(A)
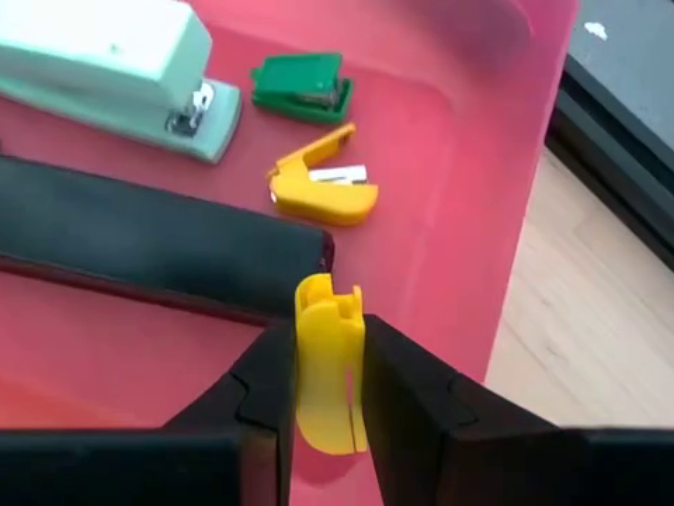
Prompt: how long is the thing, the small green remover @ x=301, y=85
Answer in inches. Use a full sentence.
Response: The span of the small green remover @ x=301, y=85 along its longest direction is 1.5 inches.

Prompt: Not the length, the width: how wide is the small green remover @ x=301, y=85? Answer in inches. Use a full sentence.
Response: From the image, the width of the small green remover @ x=301, y=85 is estimated at 1.0 inches.

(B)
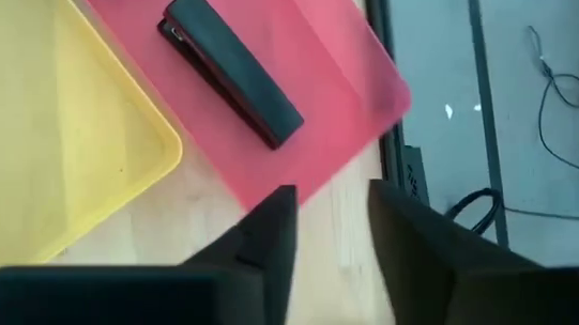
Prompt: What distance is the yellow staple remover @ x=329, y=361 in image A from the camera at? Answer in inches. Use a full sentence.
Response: Relative to the camera, the yellow staple remover @ x=329, y=361 in image A sits at a depth of 3.7 inches.

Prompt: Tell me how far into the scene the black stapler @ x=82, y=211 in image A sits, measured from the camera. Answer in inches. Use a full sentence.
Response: From the lens, the black stapler @ x=82, y=211 in image A is about 5.1 inches away.

